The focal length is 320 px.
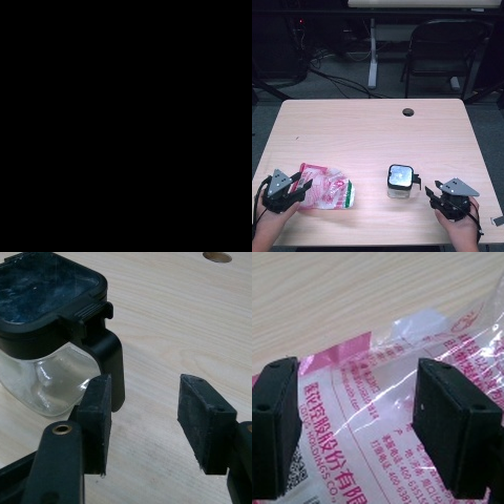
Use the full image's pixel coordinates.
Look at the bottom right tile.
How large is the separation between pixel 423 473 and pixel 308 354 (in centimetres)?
13.0

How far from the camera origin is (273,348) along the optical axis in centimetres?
22.9

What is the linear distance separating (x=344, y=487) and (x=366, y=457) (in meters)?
0.015

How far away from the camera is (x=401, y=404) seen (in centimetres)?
13.6

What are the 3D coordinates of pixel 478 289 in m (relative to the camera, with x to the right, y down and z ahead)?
(0.082, -0.073, 0.279)

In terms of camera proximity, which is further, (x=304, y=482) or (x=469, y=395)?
(x=304, y=482)

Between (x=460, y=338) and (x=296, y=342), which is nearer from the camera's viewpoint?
(x=460, y=338)

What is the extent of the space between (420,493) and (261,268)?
0.263 m

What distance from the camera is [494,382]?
13.2 centimetres

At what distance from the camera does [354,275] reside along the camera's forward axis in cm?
29.3

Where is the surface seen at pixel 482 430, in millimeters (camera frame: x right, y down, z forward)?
(24, 12, 78)

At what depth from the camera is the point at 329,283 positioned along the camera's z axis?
0.283 m

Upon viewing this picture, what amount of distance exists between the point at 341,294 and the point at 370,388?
0.511 feet

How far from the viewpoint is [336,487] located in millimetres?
126

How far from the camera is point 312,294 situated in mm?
274

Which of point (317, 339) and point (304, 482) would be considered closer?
point (304, 482)

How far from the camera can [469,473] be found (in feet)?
0.267
